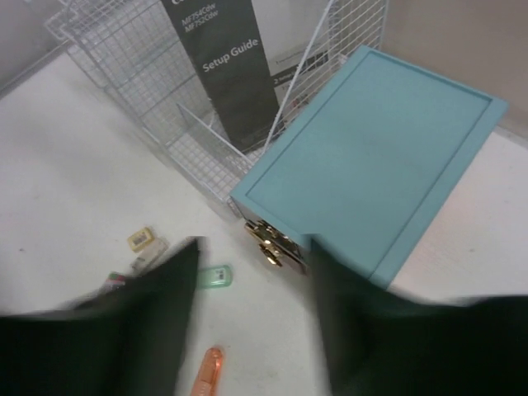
The remaining forward travel before the fingers are even with the yellow eraser at (143, 237) is 17.8 cm.
Horizontally, the teal box at (361, 172) is offset from the gripper to the right.
In the photo, the yellow eraser at (143, 237) is found to the left of the gripper.
